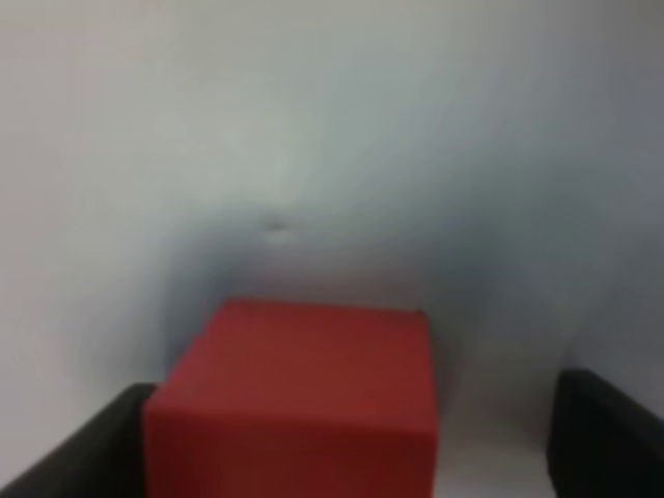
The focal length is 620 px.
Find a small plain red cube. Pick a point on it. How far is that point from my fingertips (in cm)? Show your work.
Where the fingertips would meet: pixel (354, 413), depth ≈ 12.0 cm
Small plain red cube: pixel (294, 399), depth ≈ 8.9 cm
Forward = object depth − fingertip depth = 8.9 − 12.0 = -3.1 cm
Right of the fingertips ≈ -1.0 cm
Down from the fingertips ≈ -1.0 cm
Straight-line distance = √(forward² + right² + down²) = √((-3.1)² + (-1.0)² + (-1.0)²) = 3.4 cm
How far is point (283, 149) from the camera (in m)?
0.11
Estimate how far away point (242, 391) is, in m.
0.09
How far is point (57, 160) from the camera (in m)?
0.11
